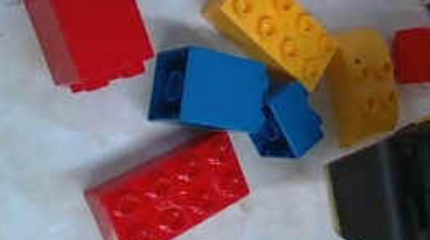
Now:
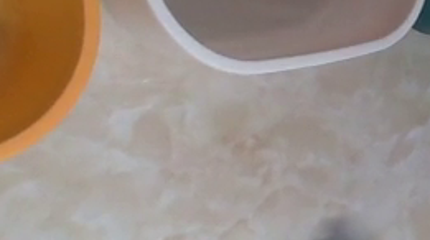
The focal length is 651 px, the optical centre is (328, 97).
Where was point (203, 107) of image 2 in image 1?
out of view
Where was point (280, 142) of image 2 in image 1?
out of view
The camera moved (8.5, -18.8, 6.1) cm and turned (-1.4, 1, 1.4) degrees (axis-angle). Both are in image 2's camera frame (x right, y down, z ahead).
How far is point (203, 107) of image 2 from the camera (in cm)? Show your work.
Match in image 1: out of view, so can't triangulate
Estimated depth: about 32.4 cm
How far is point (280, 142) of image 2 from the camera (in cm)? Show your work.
Match in image 1: out of view, so can't triangulate
Estimated depth: about 35.4 cm
